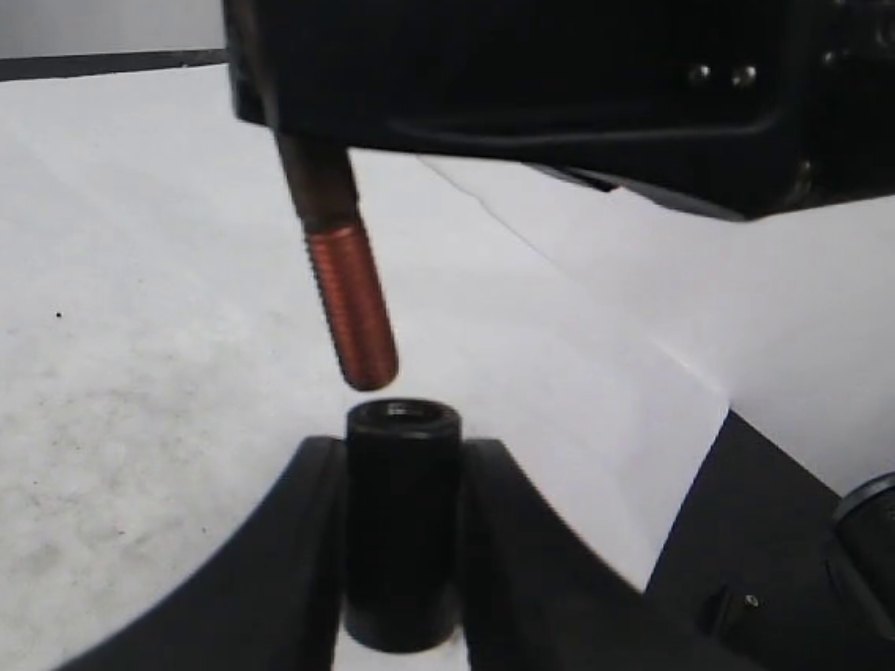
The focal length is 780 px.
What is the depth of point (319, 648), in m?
0.090
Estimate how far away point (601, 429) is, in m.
0.615
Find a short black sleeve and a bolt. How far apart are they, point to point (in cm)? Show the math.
Short black sleeve: pixel (402, 545), depth ≈ 10.6 cm
Bolt: pixel (345, 278), depth ≈ 11.4 cm
Gap in the image plane ≈ 3.7 cm
Depth gap = 11.4 − 10.6 = 0.8 cm
Distance = √(gap in the image plane² + depth gap²) = √(3.7² + 0.8²) = 3.8 cm
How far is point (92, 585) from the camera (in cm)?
34.9
